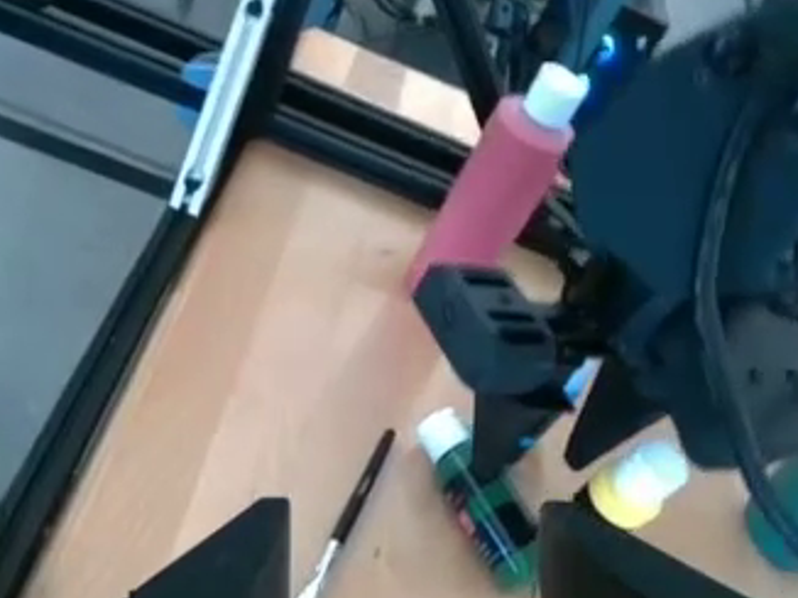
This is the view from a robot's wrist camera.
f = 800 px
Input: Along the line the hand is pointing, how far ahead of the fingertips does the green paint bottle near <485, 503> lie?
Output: 10.5 in ahead.
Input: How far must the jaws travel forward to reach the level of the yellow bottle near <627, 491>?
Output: 9.3 in forward.
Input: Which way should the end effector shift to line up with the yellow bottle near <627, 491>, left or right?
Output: Right, that's it.
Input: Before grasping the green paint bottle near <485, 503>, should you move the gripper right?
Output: Yes
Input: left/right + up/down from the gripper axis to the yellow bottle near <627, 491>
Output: Aligning the claw with the yellow bottle near <627, 491> in the gripper frame takes 4.7 in right and 4.5 in down.
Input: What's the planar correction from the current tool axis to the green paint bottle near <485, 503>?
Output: The gripper should go 2.3 in right and 5.4 in down.
